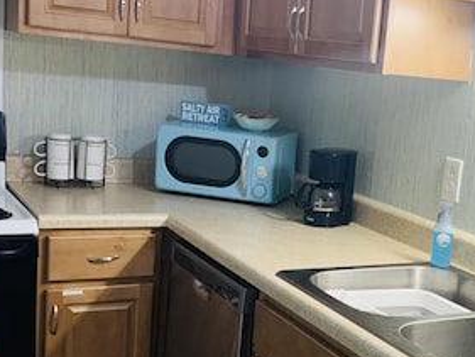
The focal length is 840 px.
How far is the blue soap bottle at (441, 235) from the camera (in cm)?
225.4
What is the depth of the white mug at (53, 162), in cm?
288.9
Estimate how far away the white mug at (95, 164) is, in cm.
293.9
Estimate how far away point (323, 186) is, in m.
2.678
